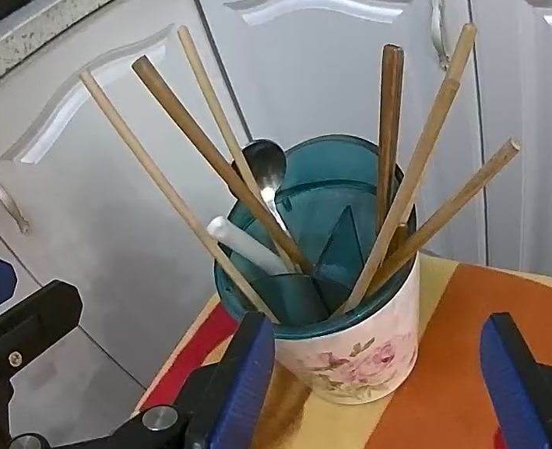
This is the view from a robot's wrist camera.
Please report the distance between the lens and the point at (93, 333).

0.721 metres.

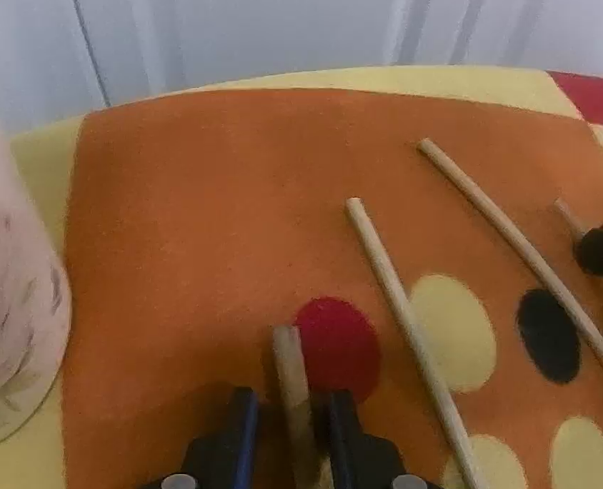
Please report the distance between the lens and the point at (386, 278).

0.141 metres.

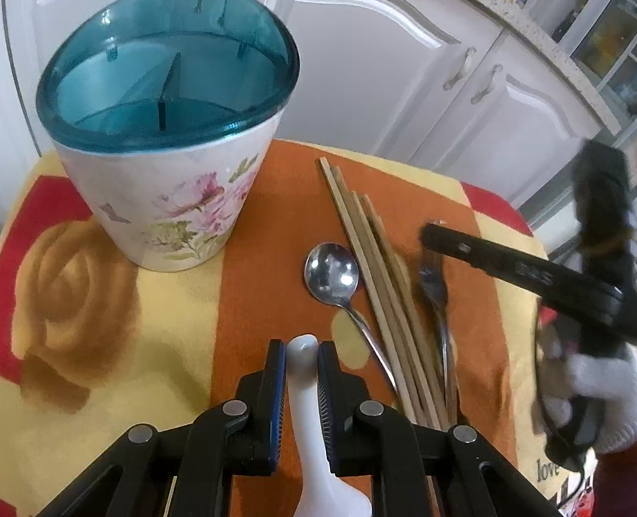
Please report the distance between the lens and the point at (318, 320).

0.196 metres.

